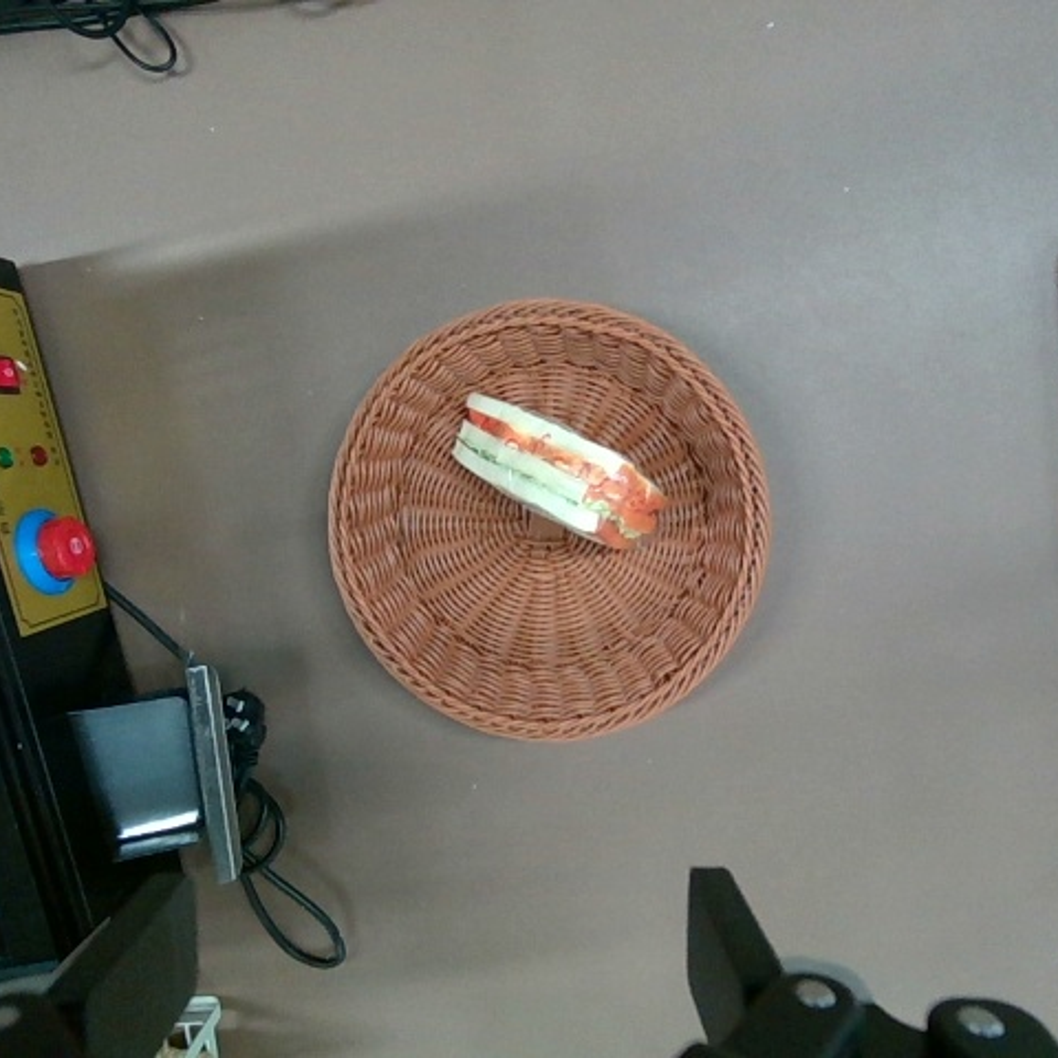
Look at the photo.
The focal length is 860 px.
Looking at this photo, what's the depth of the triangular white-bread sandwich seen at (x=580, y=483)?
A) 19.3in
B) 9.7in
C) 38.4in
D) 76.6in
A) 19.3in
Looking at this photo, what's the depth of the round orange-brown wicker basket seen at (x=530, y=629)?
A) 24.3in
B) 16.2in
A) 24.3in
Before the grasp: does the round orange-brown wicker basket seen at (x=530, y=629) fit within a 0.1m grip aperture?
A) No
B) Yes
A) No
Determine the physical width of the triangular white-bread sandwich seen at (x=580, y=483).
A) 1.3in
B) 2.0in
B) 2.0in
